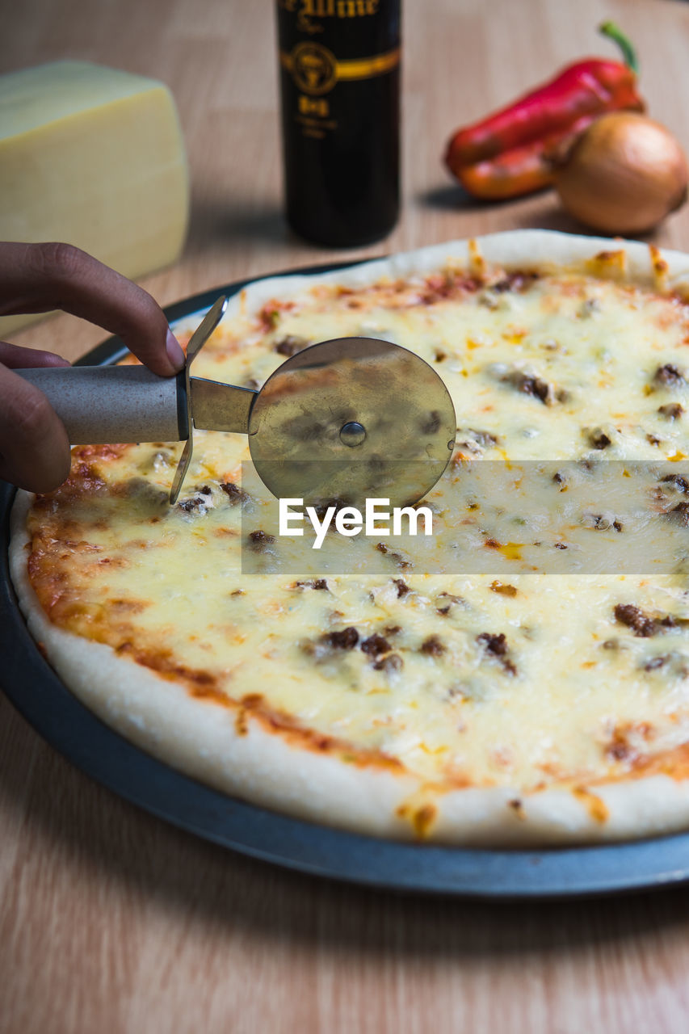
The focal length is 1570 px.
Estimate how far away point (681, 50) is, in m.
1.065
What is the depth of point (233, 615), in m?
0.568
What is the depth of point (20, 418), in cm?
55.8
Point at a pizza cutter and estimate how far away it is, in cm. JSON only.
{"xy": [284, 421], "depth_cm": 58.9}
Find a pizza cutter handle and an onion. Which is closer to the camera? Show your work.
Pizza cutter handle: pixel (113, 403), depth: about 58.0 cm
Onion: pixel (623, 174), depth: about 79.9 cm
Compare the depths: 58.0 < 79.9
Answer: pizza cutter handle
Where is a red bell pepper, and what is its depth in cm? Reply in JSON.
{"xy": [542, 125], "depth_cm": 90.3}
